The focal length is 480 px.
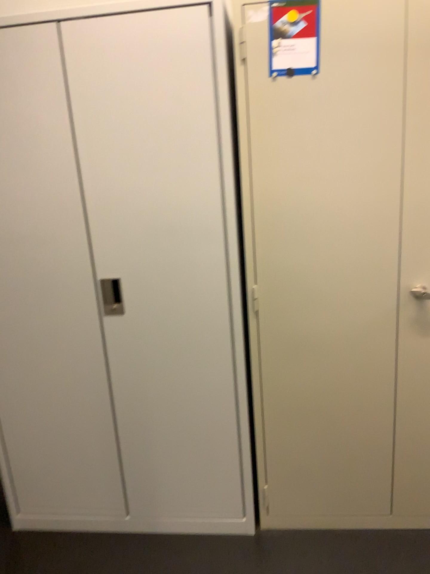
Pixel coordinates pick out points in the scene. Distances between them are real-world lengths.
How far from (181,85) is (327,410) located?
47.8 inches

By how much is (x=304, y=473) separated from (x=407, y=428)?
0.42 meters

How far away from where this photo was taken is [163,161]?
1.52m

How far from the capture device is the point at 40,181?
1.59 m

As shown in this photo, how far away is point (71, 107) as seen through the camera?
150 cm

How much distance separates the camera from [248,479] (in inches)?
71.5

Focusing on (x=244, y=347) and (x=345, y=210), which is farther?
(x=244, y=347)

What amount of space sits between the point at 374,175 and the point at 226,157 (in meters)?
0.47

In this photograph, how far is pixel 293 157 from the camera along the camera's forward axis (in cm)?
151

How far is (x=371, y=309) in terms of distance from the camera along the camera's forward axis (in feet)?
5.33

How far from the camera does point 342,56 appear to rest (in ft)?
4.67

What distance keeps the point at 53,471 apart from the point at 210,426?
0.67 m

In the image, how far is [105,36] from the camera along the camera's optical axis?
1.46 meters

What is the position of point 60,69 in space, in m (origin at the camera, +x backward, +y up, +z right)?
(-1.48, 0.65, -0.47)

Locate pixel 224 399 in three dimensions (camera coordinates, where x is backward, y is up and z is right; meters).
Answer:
(-1.74, -0.43, 0.04)

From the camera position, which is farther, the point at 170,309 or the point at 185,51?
the point at 170,309

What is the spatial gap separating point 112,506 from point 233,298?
97 cm

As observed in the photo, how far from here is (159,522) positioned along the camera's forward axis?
188 centimetres

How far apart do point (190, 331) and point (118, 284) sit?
0.30 metres

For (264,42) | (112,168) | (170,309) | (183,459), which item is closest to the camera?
(264,42)

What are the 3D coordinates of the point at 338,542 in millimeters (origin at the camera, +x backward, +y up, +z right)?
(-1806, -987, 468)

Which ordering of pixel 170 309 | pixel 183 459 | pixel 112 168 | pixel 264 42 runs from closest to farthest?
pixel 264 42, pixel 112 168, pixel 170 309, pixel 183 459

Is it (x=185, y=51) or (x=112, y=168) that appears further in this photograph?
(x=112, y=168)
